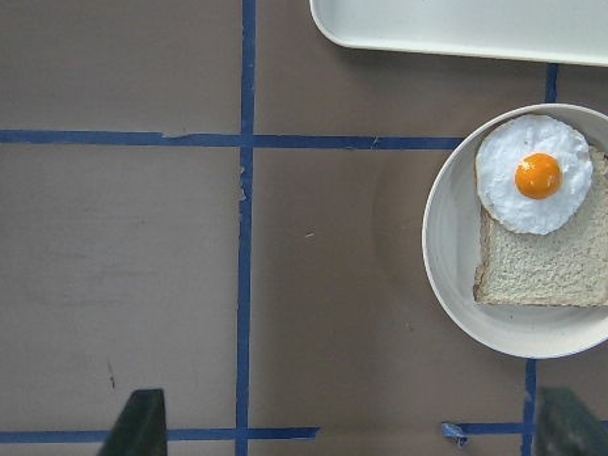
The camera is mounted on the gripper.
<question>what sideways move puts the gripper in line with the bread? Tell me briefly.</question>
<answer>Just about 192 millimeters right.</answer>
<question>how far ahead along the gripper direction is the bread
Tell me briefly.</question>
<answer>Roughly 316 millimeters.</answer>
